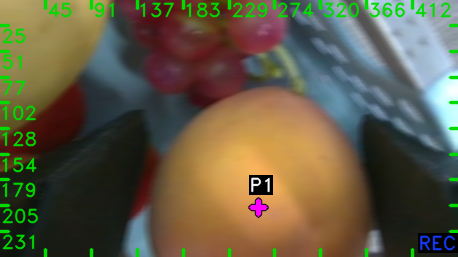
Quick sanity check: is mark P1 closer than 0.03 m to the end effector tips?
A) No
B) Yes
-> A
